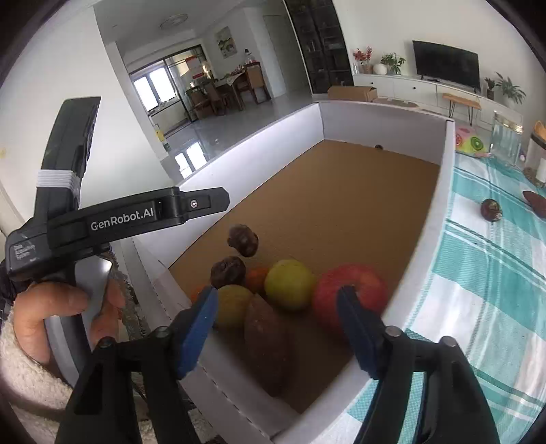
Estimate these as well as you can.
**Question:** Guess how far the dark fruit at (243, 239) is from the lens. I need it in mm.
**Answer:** 230 millimeters

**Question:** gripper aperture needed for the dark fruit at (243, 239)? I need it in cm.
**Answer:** 2.7 centimeters

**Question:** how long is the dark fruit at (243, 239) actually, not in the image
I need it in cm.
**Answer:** 3.9 centimeters

